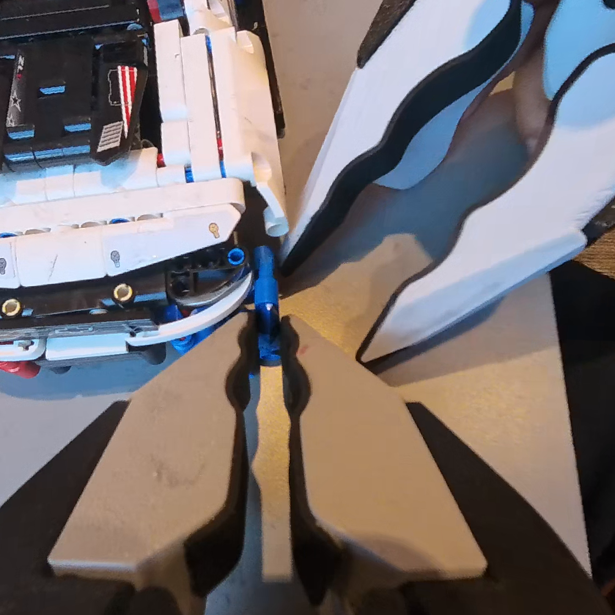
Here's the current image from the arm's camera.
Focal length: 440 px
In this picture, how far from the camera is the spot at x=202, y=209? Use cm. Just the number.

12.3

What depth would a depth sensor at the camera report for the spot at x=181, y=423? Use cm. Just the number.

8.5

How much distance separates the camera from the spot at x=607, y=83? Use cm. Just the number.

11.2

